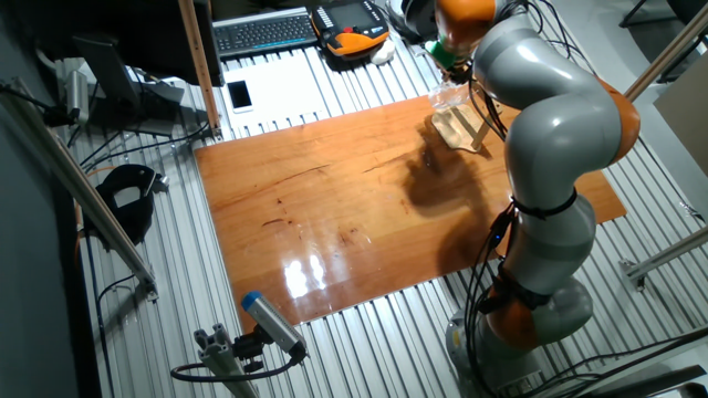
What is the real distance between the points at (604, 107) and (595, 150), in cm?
6.9
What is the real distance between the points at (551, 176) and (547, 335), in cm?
34.3
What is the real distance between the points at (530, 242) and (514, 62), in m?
0.32
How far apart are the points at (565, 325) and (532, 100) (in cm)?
43.3
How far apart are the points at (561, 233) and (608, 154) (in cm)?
15.5
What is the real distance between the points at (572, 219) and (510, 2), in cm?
46.9
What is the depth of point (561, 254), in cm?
88.1
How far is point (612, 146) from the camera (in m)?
0.78
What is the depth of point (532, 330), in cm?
95.0
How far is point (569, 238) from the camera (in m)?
0.86
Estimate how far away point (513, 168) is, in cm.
82.6
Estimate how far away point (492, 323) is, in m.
0.98
